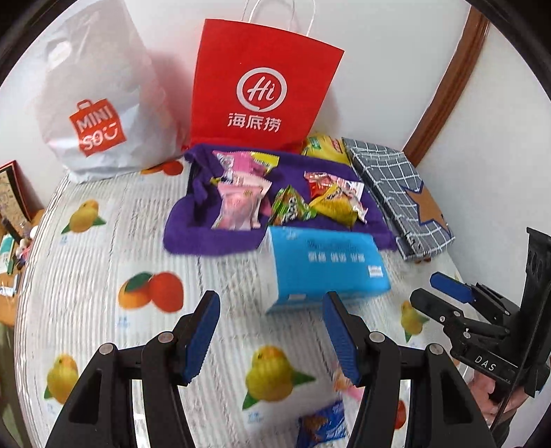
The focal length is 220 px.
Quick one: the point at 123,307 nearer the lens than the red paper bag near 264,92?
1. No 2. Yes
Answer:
2
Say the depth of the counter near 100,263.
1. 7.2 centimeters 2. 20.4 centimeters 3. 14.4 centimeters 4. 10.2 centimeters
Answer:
2
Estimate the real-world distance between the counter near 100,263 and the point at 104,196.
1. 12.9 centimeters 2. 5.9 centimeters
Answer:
1
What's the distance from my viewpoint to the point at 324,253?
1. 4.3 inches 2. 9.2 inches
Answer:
2
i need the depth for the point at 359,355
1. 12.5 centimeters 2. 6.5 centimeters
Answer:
2
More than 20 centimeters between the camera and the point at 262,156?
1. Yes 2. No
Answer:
1
